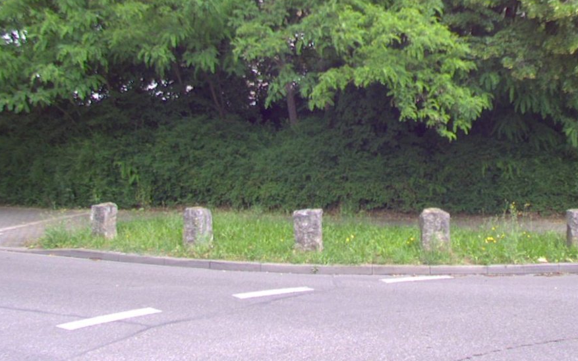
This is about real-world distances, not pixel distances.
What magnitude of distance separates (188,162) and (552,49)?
8.43 meters

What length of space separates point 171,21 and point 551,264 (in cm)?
876

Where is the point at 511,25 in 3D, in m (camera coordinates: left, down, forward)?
(-4.00, -2.71, 11.53)

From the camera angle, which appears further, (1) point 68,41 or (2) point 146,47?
(2) point 146,47

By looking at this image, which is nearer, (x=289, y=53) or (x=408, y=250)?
(x=408, y=250)

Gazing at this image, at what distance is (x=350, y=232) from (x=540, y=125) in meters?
4.85

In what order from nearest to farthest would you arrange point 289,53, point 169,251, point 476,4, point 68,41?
point 169,251 < point 476,4 < point 289,53 < point 68,41

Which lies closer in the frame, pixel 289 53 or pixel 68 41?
pixel 289 53

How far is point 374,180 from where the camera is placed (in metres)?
13.7

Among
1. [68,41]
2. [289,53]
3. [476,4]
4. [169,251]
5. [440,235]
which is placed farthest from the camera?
[68,41]

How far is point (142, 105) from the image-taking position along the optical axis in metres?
16.5

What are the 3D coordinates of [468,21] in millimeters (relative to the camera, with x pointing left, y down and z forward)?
(-3151, -2703, 11212)

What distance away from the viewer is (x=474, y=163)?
13058 mm

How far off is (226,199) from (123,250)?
4.60 meters

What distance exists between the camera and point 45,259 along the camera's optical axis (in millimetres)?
10922

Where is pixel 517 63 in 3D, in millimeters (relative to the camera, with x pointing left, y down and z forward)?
(-3757, -1866, 10523)

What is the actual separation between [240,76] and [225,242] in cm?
768

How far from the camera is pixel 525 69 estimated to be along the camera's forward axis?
10423mm

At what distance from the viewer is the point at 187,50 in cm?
1487

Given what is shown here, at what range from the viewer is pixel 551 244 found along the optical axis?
380 inches

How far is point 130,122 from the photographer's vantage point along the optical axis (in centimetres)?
1635

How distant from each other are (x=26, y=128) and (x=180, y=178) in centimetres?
588

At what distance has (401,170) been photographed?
44.3 feet
